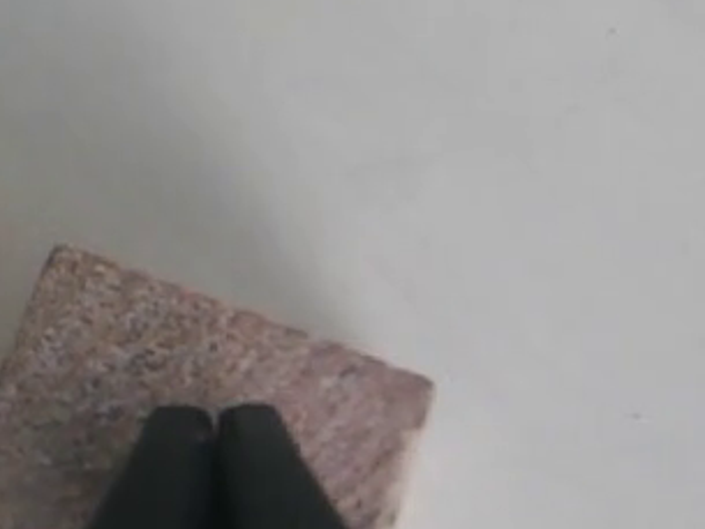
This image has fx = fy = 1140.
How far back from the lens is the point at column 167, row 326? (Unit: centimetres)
12.9 centimetres, roughly.
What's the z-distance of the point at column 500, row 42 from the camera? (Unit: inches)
The depth is 7.6 inches.
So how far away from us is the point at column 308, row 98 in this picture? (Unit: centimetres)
Around 19.1 centimetres.
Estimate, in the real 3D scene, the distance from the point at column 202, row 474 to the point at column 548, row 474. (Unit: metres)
Looks like 0.087 metres.
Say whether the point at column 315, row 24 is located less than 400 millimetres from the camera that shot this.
yes
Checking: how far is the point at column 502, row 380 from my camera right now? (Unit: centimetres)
18.1 centimetres, roughly.
